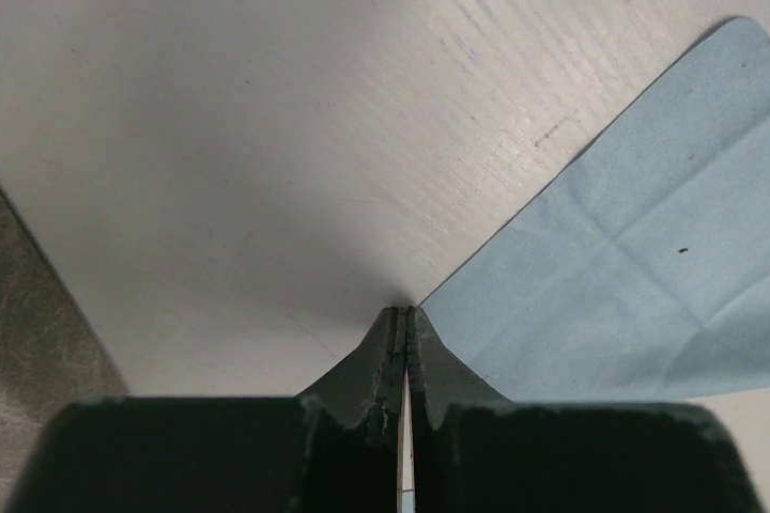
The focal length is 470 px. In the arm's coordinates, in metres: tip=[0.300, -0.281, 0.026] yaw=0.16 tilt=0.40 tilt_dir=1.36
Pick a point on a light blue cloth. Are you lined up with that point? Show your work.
Light blue cloth: pixel (680, 246)
Where the gripper would land: (406, 314)
Offset right in the image ≈ 0.087 m
Offset up in the image ≈ 0.022 m
Image right, in the arm's axes = (cos(yaw), sin(yaw)) = (cos(0.16), sin(0.16)) = (0.987, 0.159)
Image up, in the arm's axes = (-sin(yaw), cos(yaw)) = (-0.159, 0.987)
Move = offset right × image right + offset up × image up = 0.087 × (0.987, 0.159) + 0.022 × (-0.159, 0.987) = (0.082, 0.036) m
Goal = tip + move = (0.300, -0.281) + (0.082, 0.036) = (0.382, -0.245) m
Distance to move = √(0.082² + 0.036²) = 0.090 m
Lined up (within 0.02 m)? 0.090 ≥ 0.02, so no
